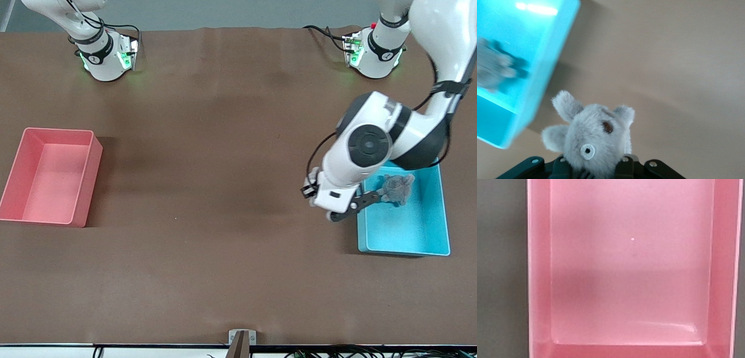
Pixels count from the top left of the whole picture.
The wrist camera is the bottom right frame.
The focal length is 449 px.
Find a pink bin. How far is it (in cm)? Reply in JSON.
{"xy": [634, 251], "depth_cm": 61.0}
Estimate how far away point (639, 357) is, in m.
0.60
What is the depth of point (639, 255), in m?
0.61
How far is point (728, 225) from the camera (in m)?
0.54
